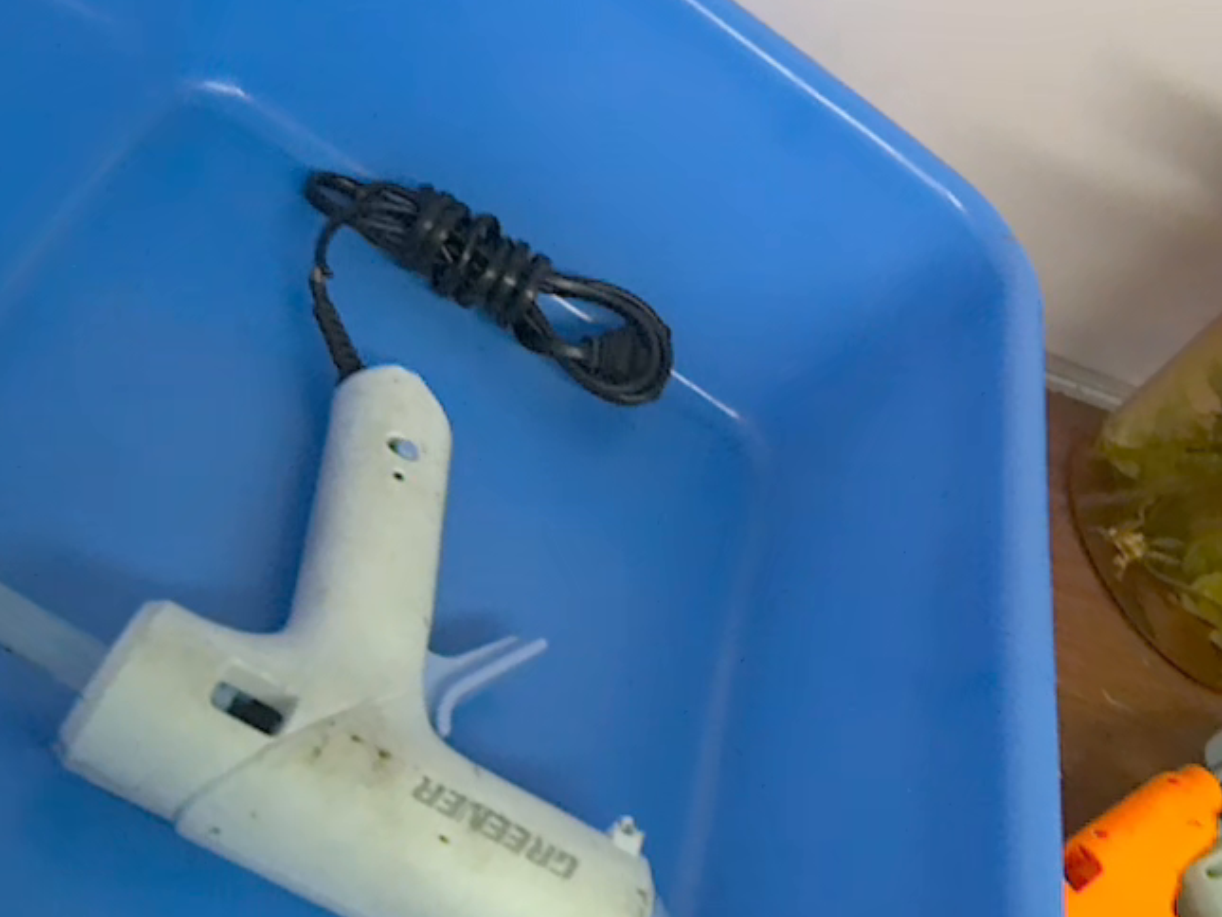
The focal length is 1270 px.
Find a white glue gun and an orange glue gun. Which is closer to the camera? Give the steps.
White glue gun: at (269, 739), depth ~ 28.1 cm
Orange glue gun: at (1128, 859), depth ~ 45.0 cm
Compare the depths: 28.1 < 45.0
Closer: white glue gun
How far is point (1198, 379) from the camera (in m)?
0.60
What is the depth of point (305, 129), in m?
0.44
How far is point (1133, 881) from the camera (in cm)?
44.7
